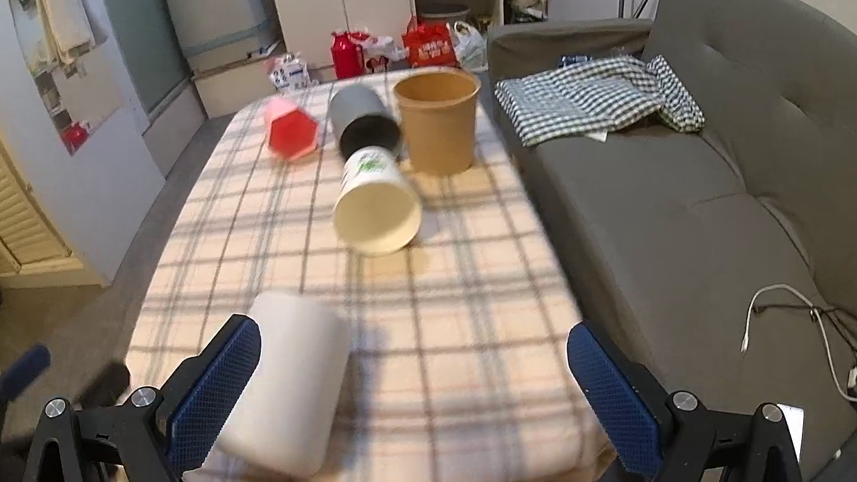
**Question:** Splitting the image down the middle and listing items per half, on which half's list, right or left, does the plain white cup at (277, 428) appear?
**Answer:** left

**Question:** Someone directly in front of the camera, looking back at it, wants to face the plain white cup at (277, 428). Should they turn right or left?
**Answer:** right

